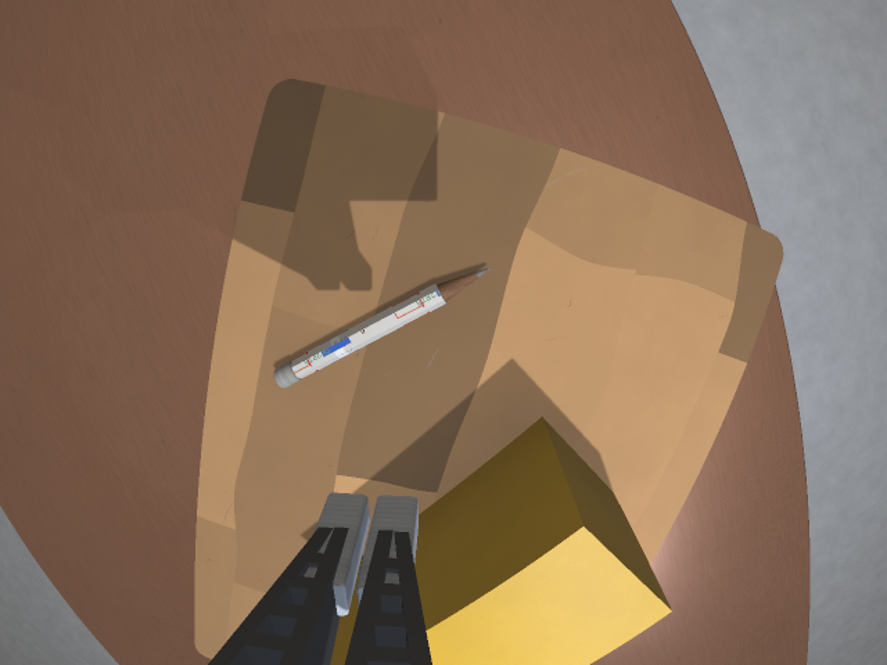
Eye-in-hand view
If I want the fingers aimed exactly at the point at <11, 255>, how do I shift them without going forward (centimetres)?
23.5 cm left; 5.8 cm up
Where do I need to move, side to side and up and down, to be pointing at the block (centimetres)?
4.4 cm right; 3.9 cm down
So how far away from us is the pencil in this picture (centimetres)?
approx. 21.8 cm
